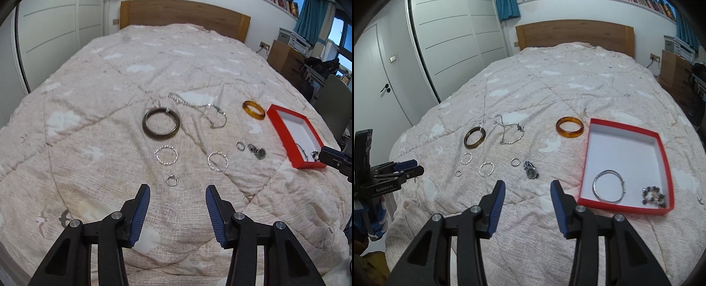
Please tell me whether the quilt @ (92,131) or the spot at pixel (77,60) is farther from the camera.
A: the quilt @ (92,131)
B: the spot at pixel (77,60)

B

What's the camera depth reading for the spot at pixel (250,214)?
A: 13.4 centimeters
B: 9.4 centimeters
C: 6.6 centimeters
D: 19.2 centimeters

D

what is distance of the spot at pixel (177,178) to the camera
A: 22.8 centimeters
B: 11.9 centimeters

A

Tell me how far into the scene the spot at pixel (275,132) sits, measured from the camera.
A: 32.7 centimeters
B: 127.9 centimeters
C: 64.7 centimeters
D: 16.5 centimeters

A

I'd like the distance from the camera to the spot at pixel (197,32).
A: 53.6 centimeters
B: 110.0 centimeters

B

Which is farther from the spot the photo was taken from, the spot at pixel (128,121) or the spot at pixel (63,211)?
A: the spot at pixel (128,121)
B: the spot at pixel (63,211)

A

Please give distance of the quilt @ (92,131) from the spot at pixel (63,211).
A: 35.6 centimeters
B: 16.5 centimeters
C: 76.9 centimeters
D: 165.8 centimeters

B

